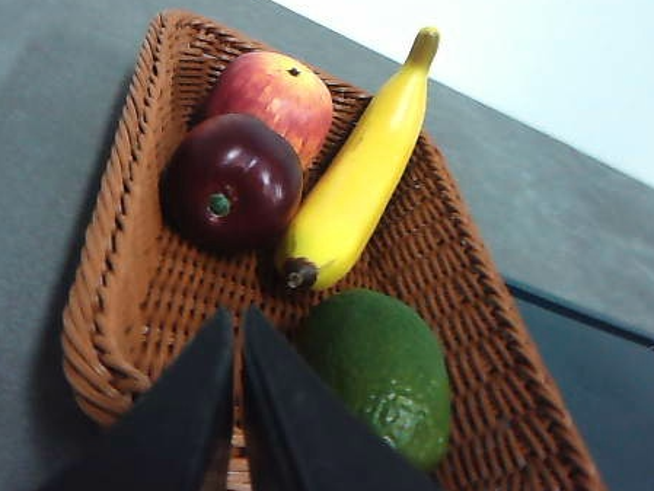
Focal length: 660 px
| nearest pick (the dark purple round fruit, the red apple) | The dark purple round fruit |
| the avocado depth estimate | 234 millimeters |
| the yellow banana depth | 353 millimeters |
| the dark purple round fruit width, estimated | 62 millimeters |
| 3D dist the avocado seen at column 386, row 372 to the red apple seen at column 274, row 99 | 157 millimeters |
